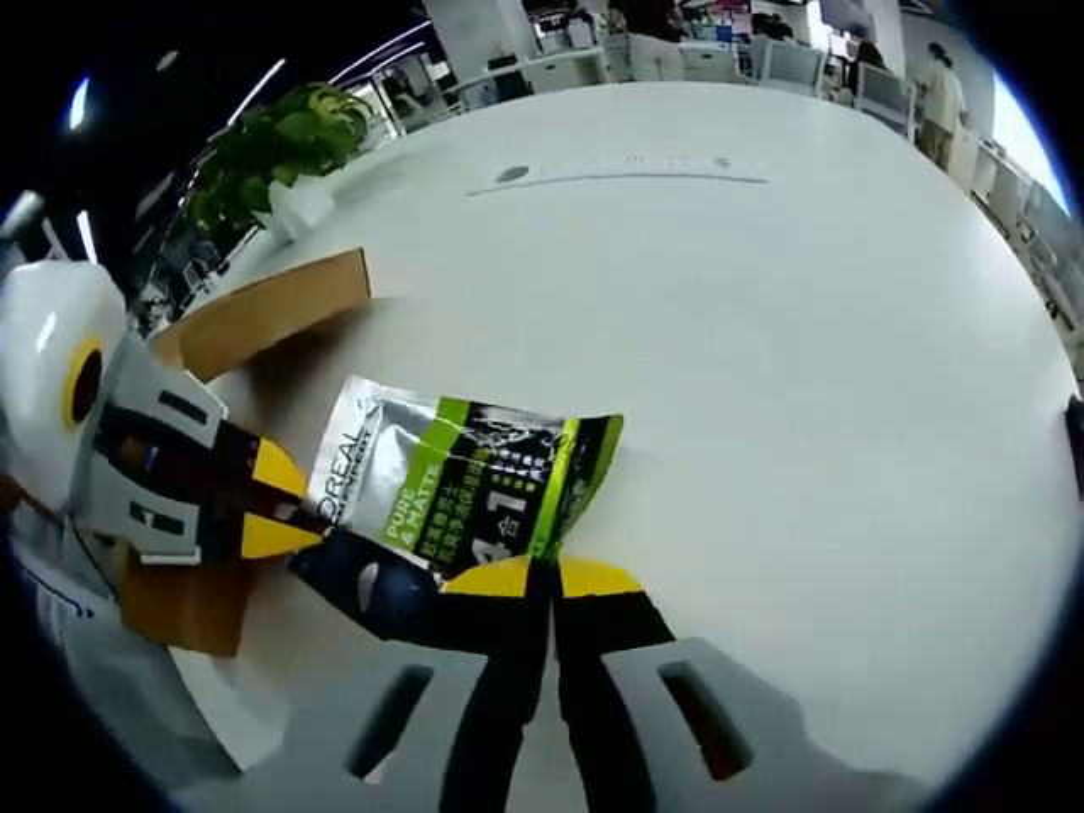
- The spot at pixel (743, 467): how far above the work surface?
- 0.0 inches.
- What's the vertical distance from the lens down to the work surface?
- 5.2 inches.
